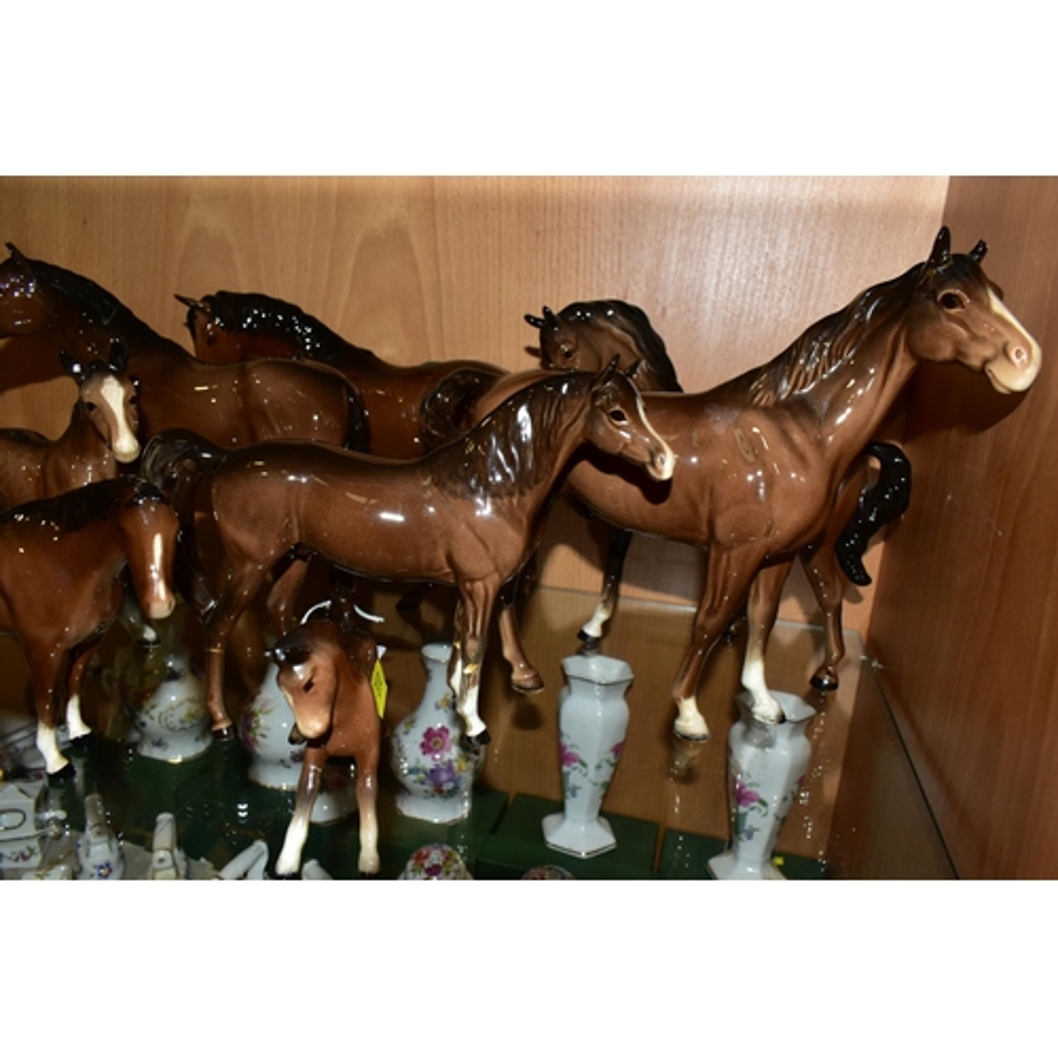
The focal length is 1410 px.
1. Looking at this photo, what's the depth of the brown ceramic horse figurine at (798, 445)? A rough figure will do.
75 centimeters
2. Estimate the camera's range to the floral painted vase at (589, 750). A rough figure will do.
80 centimeters
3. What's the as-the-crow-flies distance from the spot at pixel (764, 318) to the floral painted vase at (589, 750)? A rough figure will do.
33 centimeters
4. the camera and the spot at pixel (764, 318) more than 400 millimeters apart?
yep
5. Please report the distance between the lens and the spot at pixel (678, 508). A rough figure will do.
77 centimeters
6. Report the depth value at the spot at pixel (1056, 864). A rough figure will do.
66 centimeters
